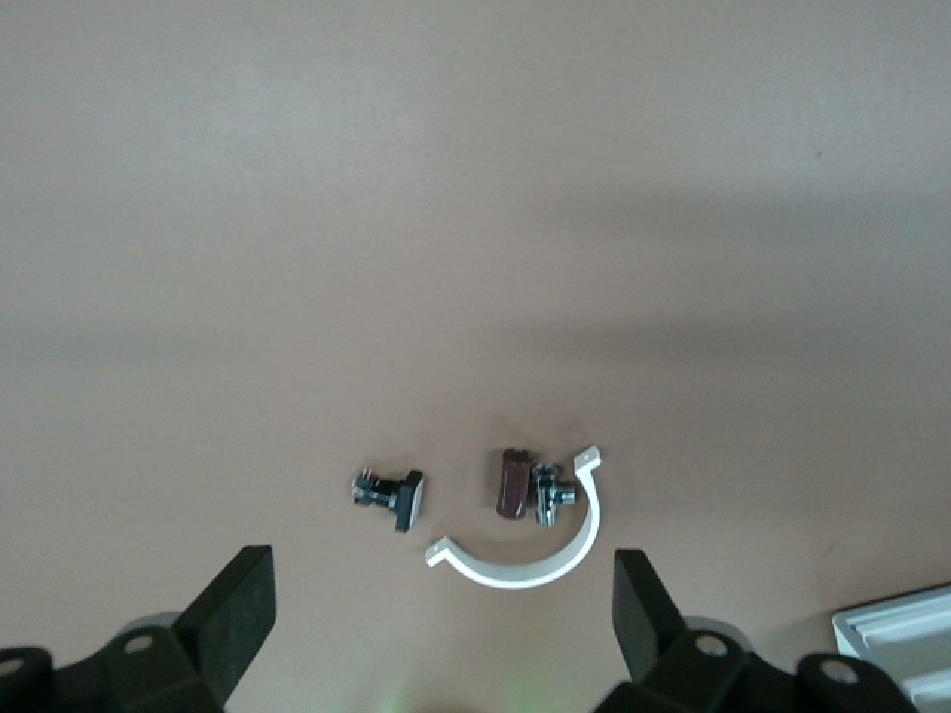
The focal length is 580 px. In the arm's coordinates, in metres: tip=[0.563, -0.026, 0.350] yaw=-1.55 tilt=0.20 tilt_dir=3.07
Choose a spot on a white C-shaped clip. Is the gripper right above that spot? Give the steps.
White C-shaped clip: pixel (529, 575)
Spot straight below the gripper: (474, 318)
Offset right in the picture ≈ 0.050 m
Offset up in the picture ≈ -0.263 m
Picture right, in the arm's axes = (cos(yaw), sin(yaw)) = (cos(-1.55), sin(-1.55)) = (0.021, -1.000)
Picture up, in the arm's axes = (-sin(yaw), cos(yaw)) = (1.000, 0.021)
Move = offset right × picture right + offset up × picture up = 0.050 × (0.021, -1.000) + (-0.263) × (1.000, 0.021) = (-0.262, -0.056) m
Goal = tip + move = (0.563, -0.026) + (-0.262, -0.056) = (0.301, -0.082) m
Length of the move = √((-0.262)² + (-0.056)²) = 0.268 m
Lined up (within 0.02 m)? 0.268 ≥ 0.02, so no
